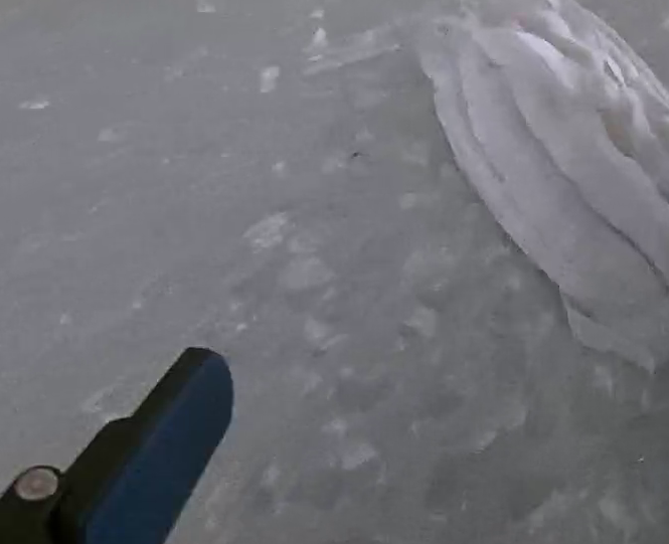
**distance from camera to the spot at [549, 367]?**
21.7 centimetres.

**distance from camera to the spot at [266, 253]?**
23.6 centimetres.

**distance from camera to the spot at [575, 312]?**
22.1 centimetres.

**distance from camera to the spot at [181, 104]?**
25.6 centimetres.

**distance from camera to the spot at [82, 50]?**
26.8 centimetres.

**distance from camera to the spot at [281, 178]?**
24.4 centimetres.

